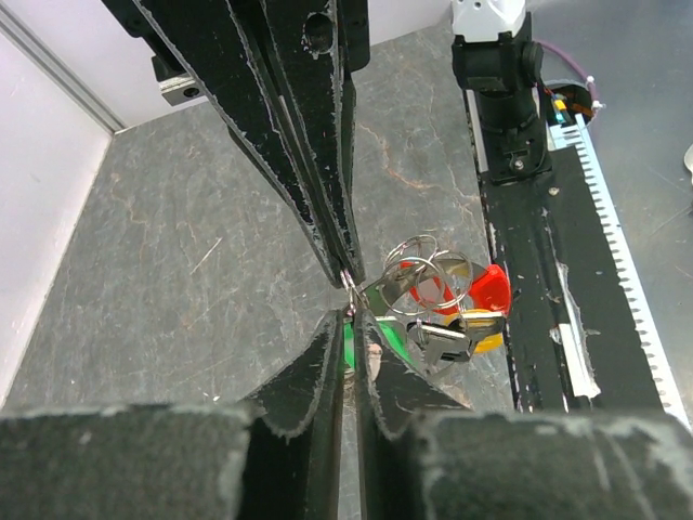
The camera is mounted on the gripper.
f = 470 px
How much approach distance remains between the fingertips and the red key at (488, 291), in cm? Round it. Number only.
3
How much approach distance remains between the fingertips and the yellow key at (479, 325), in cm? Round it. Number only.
2
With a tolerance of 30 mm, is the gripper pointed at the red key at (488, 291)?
No.
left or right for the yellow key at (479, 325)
right
